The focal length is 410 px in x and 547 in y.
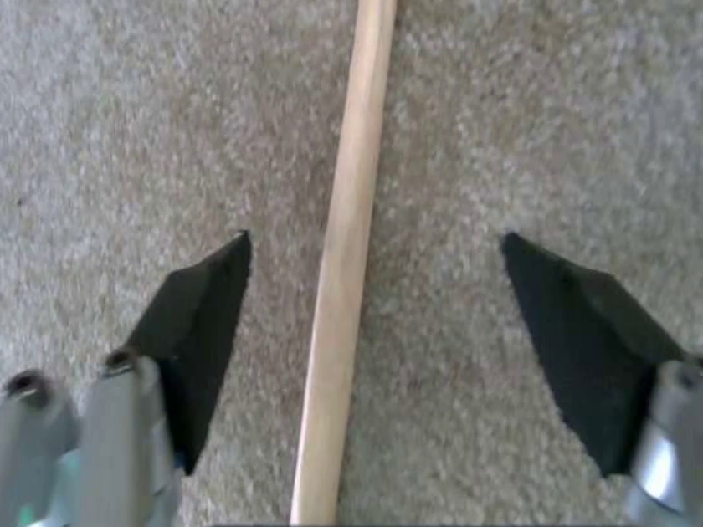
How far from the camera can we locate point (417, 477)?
131 mm

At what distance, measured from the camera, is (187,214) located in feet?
0.562

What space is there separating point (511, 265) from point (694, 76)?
60 millimetres

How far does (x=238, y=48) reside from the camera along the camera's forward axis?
0.165 metres

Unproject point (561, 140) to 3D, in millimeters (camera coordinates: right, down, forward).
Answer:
(62, -27, 121)

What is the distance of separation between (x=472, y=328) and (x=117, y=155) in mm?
169

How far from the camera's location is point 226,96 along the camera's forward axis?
0.166 metres

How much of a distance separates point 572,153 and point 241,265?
0.103 metres

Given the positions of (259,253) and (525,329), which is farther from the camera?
(259,253)

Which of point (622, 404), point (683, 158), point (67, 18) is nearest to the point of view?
point (622, 404)

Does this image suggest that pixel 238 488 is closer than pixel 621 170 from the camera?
No

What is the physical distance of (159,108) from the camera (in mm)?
179

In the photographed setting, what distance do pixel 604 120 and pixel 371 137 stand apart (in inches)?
2.73

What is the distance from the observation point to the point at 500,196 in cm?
12.6

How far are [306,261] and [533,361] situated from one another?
0.262 ft

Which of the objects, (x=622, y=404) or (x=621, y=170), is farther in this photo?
(x=621, y=170)

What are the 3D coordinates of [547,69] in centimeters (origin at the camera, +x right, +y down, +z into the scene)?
(5.9, -4.4, 12.3)

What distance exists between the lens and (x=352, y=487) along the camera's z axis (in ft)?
0.456

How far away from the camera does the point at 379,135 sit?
5.49 inches

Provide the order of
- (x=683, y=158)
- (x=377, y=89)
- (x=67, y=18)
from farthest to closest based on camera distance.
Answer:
(x=67, y=18) → (x=377, y=89) → (x=683, y=158)

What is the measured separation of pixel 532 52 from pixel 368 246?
6.8 centimetres

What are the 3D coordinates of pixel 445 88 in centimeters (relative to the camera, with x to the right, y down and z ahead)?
(3.1, -4.3, 13.4)

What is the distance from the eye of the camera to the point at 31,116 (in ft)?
0.692
